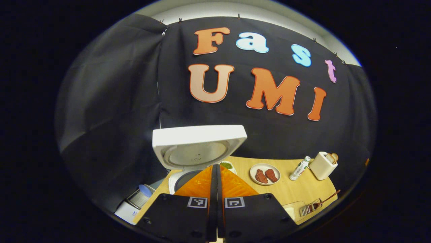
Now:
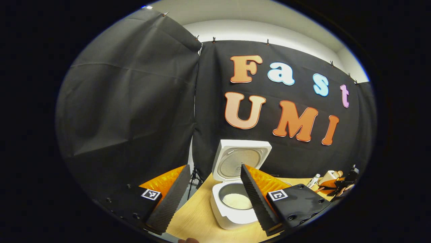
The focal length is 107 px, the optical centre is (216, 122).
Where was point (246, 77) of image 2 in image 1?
[211, 47]
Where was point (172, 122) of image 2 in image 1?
[133, 105]
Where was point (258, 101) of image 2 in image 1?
[225, 69]
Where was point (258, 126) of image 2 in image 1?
[228, 97]
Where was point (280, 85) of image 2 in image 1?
[251, 53]
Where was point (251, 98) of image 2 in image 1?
[217, 67]
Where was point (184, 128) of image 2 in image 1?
[148, 110]
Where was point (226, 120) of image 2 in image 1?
[191, 94]
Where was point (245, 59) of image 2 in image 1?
[211, 31]
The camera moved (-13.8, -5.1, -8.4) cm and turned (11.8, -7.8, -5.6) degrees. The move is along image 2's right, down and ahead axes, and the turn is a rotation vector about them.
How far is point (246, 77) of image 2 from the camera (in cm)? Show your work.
Same point in image 1: (211, 47)
Lens distortion: too large to triangulate
Depth ≈ 75.5 cm
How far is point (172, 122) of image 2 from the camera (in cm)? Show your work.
Same point in image 1: (133, 105)
Lens distortion: too large to triangulate
Depth ≈ 69.1 cm
